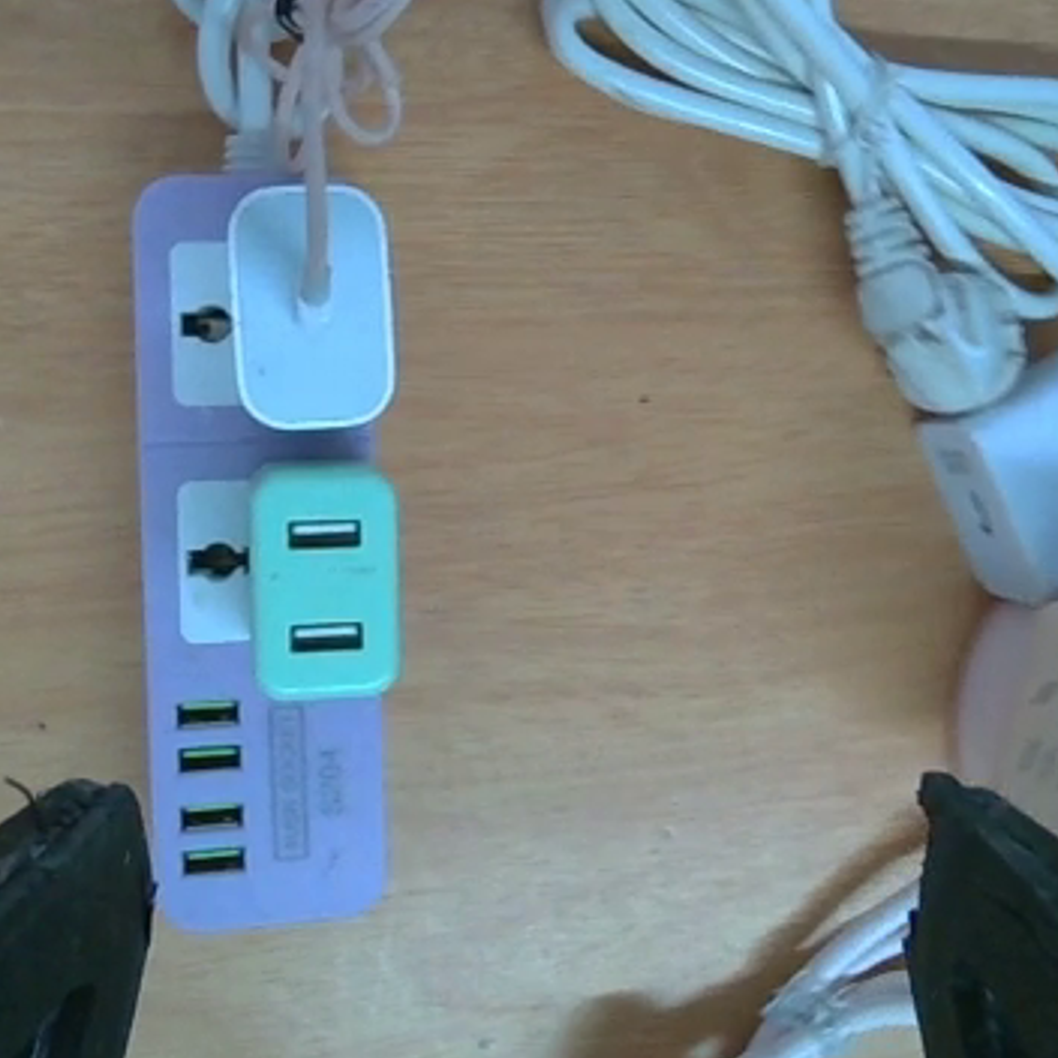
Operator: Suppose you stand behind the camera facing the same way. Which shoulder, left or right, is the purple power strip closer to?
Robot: Left
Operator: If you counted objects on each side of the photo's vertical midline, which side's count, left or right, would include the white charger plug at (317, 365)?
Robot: Left
